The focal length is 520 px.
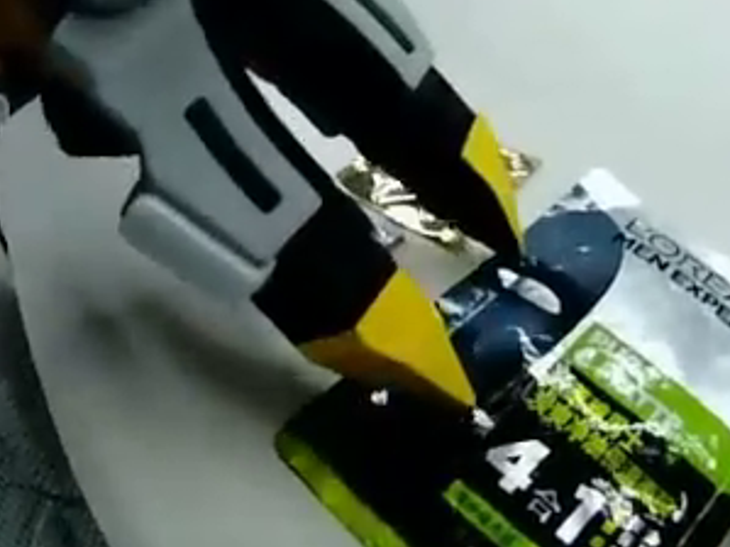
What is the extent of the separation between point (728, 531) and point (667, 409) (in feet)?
0.13

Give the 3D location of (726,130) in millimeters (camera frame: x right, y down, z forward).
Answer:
(179, -82, 211)

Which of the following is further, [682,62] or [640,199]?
[682,62]

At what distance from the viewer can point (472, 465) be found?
0.414 feet

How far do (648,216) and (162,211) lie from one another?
0.560 ft

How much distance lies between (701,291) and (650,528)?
8.8 centimetres

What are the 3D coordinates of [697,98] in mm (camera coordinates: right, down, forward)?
(175, -105, 232)

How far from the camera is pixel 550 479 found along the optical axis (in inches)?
4.69

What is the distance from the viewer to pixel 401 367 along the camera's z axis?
0.11 meters

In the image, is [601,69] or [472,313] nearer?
[472,313]

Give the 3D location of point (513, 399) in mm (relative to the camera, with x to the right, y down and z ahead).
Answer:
(41, 35, 136)

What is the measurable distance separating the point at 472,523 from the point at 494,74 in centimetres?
22.4

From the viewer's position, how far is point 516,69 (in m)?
0.26

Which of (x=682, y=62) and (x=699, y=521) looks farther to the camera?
(x=682, y=62)

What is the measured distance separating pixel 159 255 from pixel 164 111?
2.6 cm

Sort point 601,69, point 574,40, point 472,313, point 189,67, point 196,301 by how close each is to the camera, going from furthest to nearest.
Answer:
point 574,40 > point 601,69 > point 196,301 > point 472,313 > point 189,67

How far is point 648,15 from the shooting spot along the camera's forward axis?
310 mm

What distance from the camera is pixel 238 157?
94 millimetres

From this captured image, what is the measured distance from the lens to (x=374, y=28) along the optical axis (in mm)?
127

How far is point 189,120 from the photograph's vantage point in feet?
0.29

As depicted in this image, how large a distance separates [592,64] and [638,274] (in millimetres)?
163

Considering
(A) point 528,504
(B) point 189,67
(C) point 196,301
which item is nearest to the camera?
(B) point 189,67

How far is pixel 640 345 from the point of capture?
13.8cm
